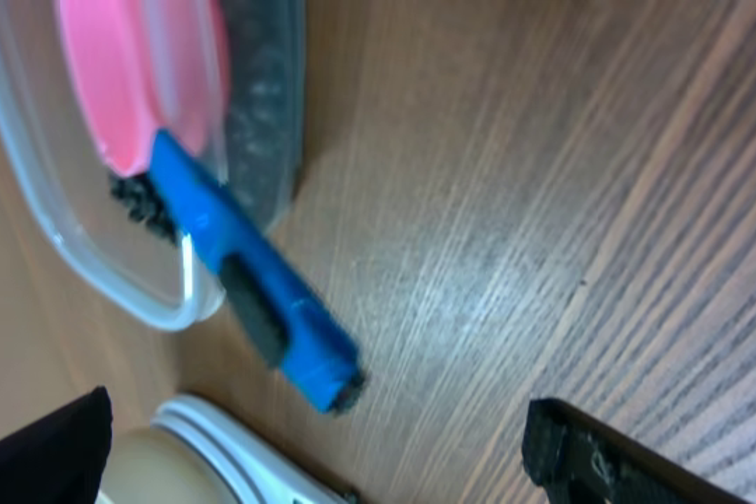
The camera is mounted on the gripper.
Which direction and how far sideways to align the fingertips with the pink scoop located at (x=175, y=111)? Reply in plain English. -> Relative to the jaws, the side-to-side position of the pink scoop located at (x=175, y=111) is 4.0 cm left.
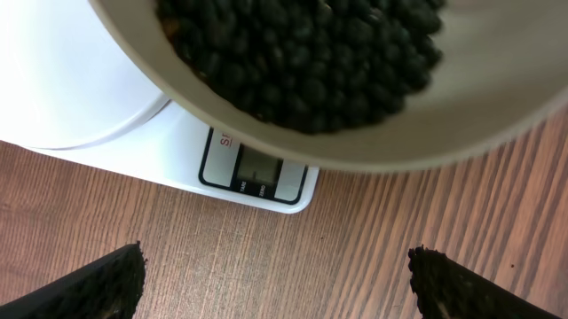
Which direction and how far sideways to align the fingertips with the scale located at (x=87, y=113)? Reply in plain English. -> Relative to the jaws, the side-to-side position of the scale located at (x=87, y=113) is 9.4 cm left.
